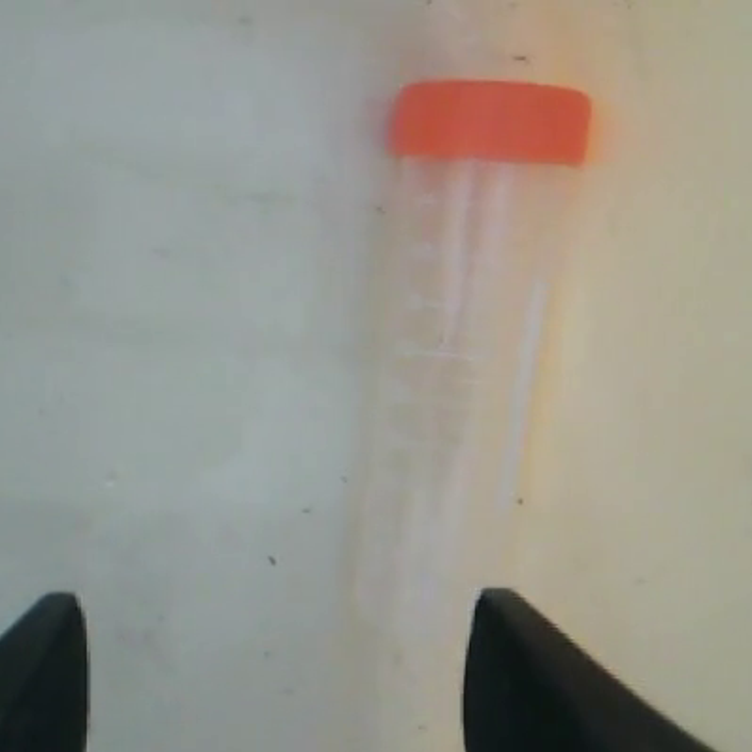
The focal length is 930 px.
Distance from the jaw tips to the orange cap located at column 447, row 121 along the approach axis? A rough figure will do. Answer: Something like 7 cm.
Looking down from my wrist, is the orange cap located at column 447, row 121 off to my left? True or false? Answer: False
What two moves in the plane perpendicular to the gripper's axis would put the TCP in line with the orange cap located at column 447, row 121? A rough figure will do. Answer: You'd move 3 cm right and 6 cm up.
